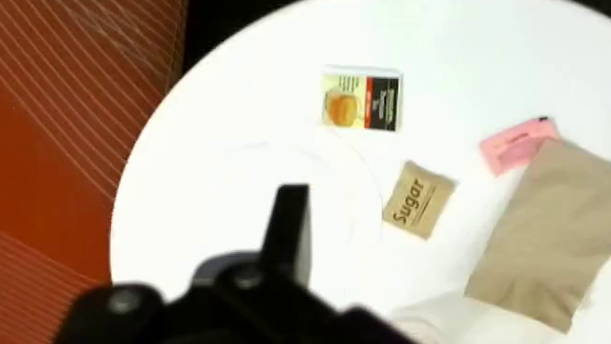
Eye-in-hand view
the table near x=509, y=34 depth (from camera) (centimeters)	54.5
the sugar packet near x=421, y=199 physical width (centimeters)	4.7
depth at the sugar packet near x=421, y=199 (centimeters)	60.4
